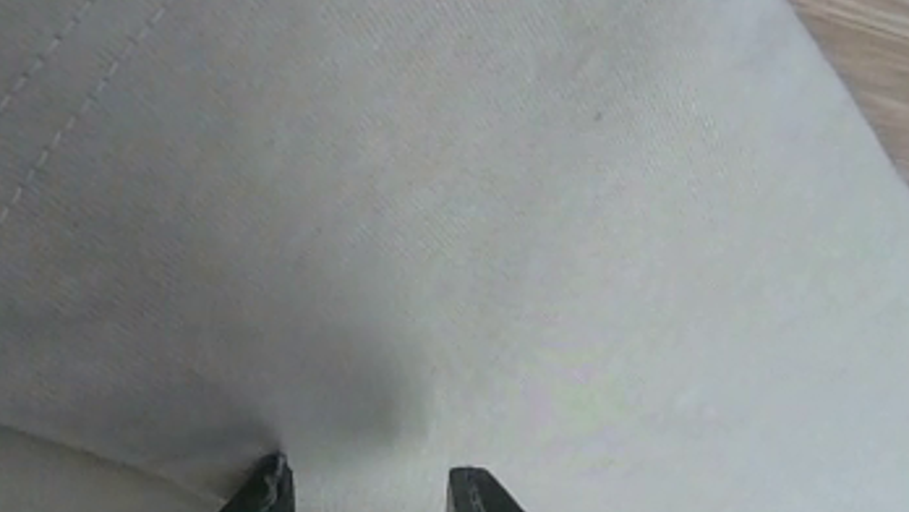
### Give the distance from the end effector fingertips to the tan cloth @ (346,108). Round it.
5 cm

